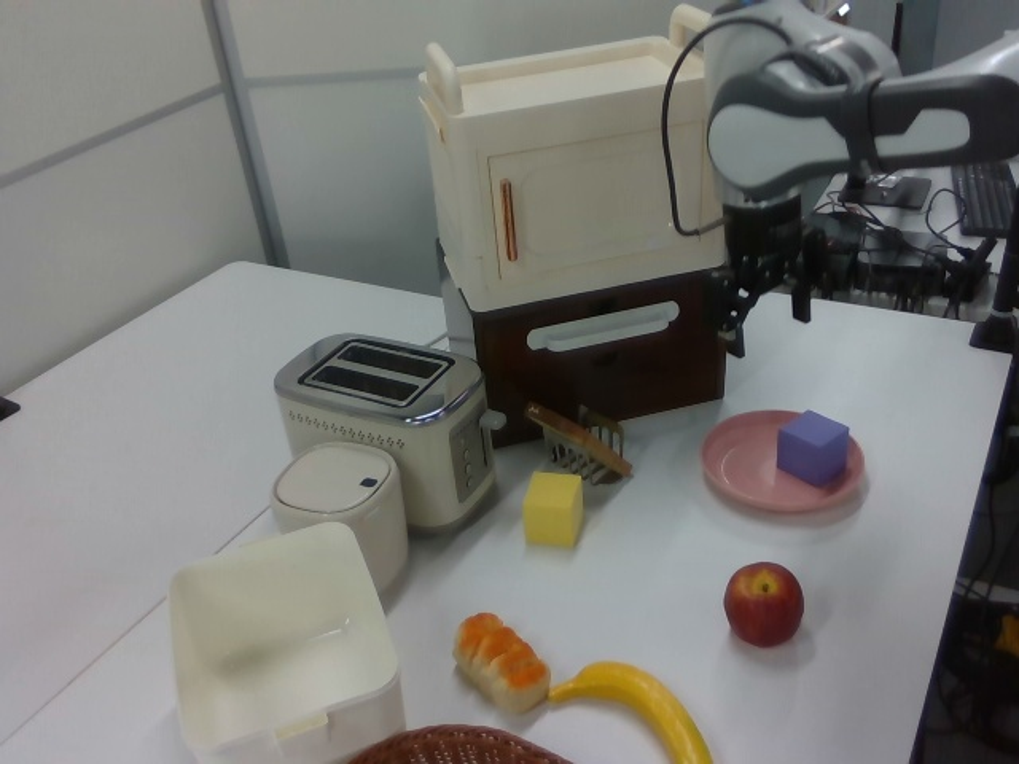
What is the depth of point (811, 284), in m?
1.02
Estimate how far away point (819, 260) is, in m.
1.01
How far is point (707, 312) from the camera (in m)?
0.99
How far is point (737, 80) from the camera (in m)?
0.77
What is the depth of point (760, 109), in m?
0.75
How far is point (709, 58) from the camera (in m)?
0.87
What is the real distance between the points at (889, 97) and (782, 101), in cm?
8.4
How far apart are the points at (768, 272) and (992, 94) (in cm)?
35.3
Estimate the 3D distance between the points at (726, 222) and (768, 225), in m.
0.04
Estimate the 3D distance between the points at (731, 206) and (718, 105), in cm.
18.5
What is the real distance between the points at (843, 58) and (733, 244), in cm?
22.3
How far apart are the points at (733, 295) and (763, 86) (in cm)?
28.2
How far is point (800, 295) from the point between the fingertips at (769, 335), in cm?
5.3
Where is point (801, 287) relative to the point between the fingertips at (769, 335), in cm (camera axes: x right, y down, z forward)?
3.1, -5.0, -1.0
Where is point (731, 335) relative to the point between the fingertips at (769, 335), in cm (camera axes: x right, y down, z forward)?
-5.0, 0.2, -3.9
